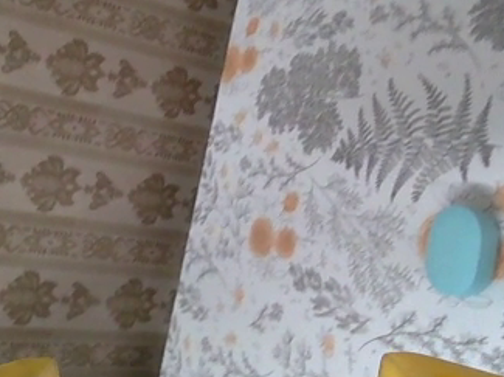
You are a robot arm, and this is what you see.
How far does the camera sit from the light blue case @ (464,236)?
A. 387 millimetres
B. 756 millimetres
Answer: A.
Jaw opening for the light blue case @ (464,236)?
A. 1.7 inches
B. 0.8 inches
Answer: A.
